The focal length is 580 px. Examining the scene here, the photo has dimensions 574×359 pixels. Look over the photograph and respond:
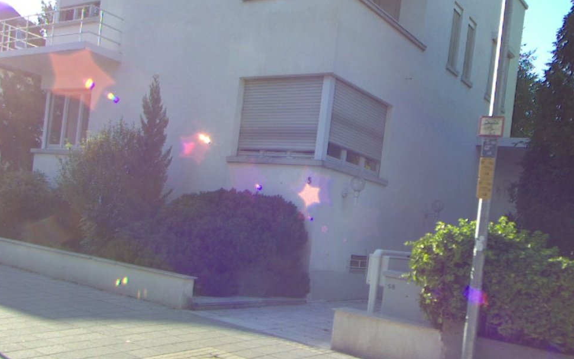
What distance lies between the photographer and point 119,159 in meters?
12.5

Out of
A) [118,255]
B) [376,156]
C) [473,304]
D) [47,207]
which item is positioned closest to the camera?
[473,304]

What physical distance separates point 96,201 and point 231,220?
3607 mm

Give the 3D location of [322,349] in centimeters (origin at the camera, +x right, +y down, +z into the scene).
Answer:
(43, 198, 692)

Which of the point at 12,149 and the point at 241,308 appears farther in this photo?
the point at 12,149

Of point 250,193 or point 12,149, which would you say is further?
point 12,149

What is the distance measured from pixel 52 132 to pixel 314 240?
9.99 m

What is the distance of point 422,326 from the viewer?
252 inches

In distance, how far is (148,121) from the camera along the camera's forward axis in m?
12.5

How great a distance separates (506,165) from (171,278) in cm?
1343

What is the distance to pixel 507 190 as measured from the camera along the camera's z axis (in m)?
18.5

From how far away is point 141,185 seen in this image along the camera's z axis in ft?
40.9

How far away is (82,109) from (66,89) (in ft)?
2.37

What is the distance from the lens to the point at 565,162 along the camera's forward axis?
30.6 feet

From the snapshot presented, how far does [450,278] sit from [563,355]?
1.34 m

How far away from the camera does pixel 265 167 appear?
12086mm

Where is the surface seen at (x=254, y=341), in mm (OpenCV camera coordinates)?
(-394, 1879, 7004)

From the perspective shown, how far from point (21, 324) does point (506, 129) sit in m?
5.78

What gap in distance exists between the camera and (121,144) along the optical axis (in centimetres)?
1312

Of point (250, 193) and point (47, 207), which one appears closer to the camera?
point (250, 193)

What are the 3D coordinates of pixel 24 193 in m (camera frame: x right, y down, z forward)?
(-5.98, 0.37, 14.47)

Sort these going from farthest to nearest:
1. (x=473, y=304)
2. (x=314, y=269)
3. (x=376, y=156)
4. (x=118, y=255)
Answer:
1. (x=376, y=156)
2. (x=314, y=269)
3. (x=118, y=255)
4. (x=473, y=304)

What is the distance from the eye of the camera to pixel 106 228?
1301 cm
